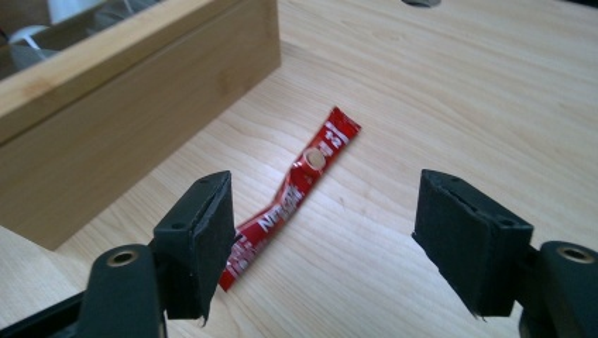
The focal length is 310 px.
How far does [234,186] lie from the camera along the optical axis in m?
0.215

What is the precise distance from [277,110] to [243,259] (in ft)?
0.432

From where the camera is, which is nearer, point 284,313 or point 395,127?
point 284,313

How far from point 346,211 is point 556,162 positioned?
0.530 ft

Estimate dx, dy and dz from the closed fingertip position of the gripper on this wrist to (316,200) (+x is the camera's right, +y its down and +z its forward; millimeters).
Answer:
(3, 15, 95)

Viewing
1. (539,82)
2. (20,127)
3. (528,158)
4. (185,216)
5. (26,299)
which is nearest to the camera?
(185,216)

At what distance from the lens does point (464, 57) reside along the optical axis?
0.974 feet

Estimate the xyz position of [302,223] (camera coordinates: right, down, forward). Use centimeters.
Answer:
(0.3, 3.5, 19.8)

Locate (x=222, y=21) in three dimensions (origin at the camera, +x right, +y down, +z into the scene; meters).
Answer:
(-0.053, -0.102, 0.211)

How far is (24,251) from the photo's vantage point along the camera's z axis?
188 millimetres

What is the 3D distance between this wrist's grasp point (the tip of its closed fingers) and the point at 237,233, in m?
0.084

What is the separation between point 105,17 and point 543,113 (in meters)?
0.344

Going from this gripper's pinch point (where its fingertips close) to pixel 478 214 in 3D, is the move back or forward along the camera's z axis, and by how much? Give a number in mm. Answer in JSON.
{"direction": "back", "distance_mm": 42}

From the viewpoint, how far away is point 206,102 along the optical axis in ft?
0.773

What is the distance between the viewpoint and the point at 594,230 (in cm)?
19.2

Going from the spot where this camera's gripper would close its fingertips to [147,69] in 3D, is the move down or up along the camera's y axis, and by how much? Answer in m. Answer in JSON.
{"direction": "up", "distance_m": 0.066}

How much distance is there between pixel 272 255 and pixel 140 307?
0.139m

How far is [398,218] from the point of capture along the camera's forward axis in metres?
0.199

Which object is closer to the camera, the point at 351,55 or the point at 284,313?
the point at 284,313

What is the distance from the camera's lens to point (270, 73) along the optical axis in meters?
0.285

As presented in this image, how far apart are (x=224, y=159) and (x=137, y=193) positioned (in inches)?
2.52

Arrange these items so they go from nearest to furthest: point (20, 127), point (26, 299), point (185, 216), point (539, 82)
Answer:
point (185, 216)
point (20, 127)
point (26, 299)
point (539, 82)

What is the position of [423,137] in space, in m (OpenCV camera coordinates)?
(0.097, -0.025, 0.238)

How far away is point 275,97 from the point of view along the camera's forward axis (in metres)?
0.267

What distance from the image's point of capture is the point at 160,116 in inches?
8.10

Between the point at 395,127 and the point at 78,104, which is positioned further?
the point at 395,127
